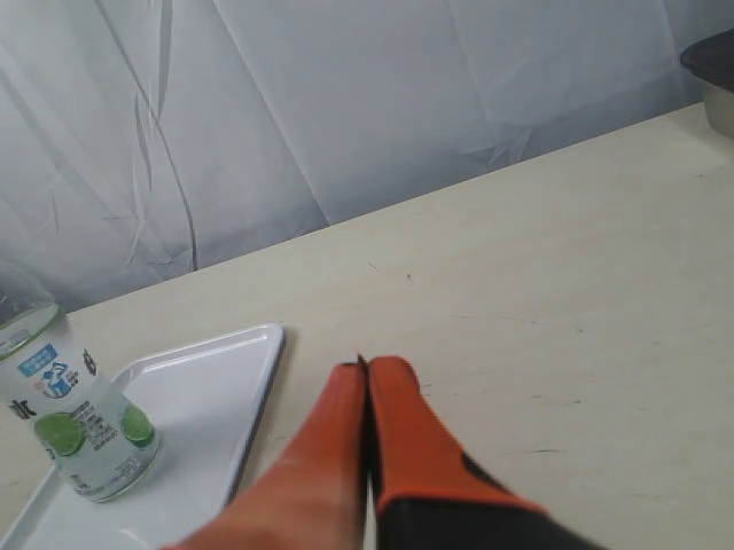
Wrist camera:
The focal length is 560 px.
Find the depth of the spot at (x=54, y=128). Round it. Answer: It's roughly 29 in from the lens.
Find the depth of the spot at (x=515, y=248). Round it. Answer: It's roughly 20 in from the lens.
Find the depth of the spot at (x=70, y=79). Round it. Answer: It's roughly 27 in from the lens.
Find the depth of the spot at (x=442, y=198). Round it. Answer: It's roughly 26 in from the lens.
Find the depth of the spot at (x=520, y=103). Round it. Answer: It's roughly 27 in from the lens.
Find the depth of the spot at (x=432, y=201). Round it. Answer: It's roughly 26 in from the lens.
